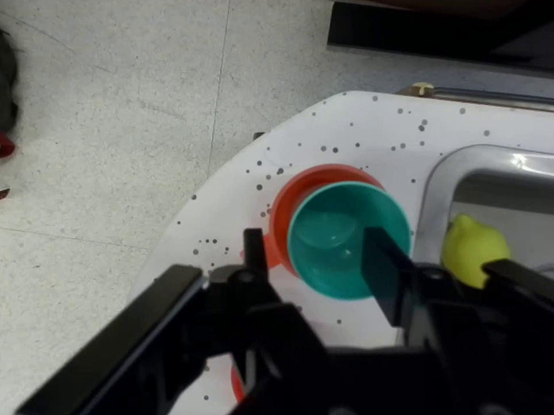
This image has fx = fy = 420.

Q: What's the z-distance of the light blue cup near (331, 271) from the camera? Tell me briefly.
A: Roughly 8.1 inches.
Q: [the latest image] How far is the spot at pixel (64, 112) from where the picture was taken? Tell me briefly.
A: Maybe 30.3 inches.
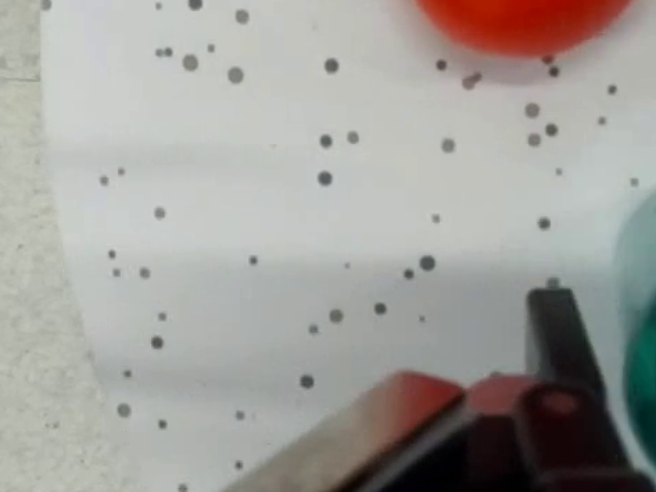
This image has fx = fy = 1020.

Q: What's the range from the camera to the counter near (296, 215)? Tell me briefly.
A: Maybe 8.3 inches.
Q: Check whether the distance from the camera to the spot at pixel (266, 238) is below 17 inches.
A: yep
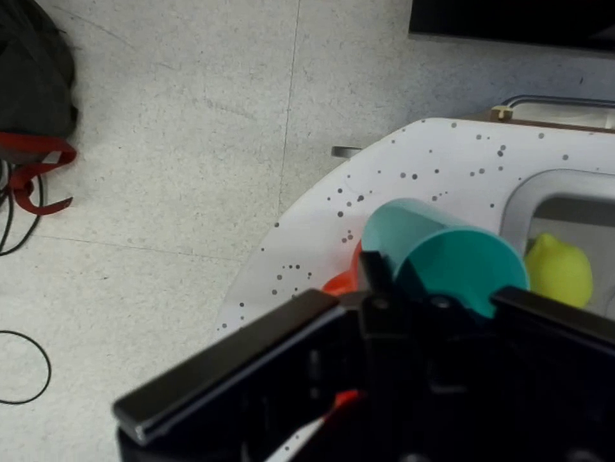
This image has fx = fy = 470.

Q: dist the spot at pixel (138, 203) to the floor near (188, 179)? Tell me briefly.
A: Straight line: 4.1 inches.
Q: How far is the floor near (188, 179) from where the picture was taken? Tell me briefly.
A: Close to 33.0 inches.
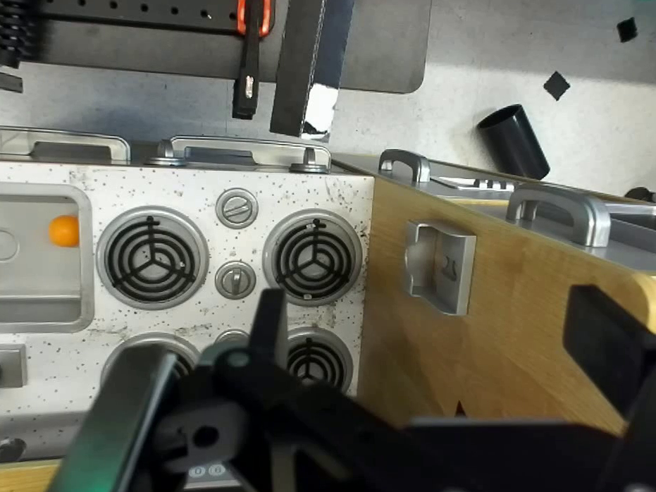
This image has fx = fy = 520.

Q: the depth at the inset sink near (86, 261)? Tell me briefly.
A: Estimated at 25.0 inches.
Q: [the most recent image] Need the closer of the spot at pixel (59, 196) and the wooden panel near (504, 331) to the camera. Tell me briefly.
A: It's the wooden panel near (504, 331).
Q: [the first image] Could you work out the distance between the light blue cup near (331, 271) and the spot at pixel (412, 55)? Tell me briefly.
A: The distance is about 26.3 inches.
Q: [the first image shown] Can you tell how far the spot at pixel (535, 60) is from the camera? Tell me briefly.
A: Estimated at 30.3 inches.
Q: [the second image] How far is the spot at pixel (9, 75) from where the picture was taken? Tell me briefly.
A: 31.8 inches.
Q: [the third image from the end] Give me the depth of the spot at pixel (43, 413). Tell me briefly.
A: 33.8 inches, roughly.
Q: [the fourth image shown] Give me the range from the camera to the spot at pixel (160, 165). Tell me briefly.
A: I'd say 25.4 inches.
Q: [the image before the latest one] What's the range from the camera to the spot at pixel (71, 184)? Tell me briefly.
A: I'd say 33.7 inches.
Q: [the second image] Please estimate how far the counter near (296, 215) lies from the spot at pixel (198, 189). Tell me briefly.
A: Looks like 0.8 inches.
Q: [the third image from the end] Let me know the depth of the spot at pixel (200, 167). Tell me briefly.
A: It's roughly 8.4 inches from the lens.
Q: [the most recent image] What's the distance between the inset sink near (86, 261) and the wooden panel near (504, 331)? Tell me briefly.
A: Estimated: 19.8 inches.
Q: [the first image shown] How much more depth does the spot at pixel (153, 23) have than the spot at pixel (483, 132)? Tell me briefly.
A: My estimate is 20.8 inches.
